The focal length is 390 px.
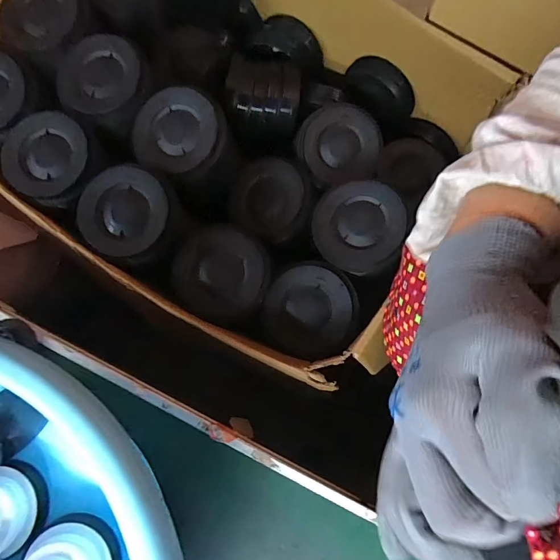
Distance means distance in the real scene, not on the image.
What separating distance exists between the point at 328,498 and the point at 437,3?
57.7cm

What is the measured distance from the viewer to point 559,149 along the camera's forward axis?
0.214 meters

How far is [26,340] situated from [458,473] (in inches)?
14.97

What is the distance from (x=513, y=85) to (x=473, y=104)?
2.91 inches

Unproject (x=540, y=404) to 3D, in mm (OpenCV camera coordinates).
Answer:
(97, 47, 145)

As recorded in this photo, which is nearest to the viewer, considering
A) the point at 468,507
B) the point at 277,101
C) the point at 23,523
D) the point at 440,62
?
the point at 468,507

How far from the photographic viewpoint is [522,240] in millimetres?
213

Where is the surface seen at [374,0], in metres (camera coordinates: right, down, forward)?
(0.124, -0.368, 0.511)

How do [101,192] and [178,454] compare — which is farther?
[101,192]

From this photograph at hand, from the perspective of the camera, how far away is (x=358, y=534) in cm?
33.8

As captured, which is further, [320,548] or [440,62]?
[440,62]

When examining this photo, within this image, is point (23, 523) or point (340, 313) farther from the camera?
point (340, 313)

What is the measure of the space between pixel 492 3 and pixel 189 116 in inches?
15.13

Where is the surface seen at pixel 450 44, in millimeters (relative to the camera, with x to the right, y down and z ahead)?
(213, -295, 485)

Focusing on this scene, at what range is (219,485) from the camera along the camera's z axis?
0.348 meters

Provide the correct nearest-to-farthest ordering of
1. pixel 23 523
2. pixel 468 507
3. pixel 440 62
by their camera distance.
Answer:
pixel 468 507 → pixel 23 523 → pixel 440 62

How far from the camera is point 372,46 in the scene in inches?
22.76

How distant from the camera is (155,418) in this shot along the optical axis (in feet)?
1.182

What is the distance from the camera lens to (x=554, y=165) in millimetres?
216

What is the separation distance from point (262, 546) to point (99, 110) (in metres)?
0.517

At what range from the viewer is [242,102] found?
605mm

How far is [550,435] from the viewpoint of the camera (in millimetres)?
142

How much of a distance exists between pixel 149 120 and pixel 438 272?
416mm
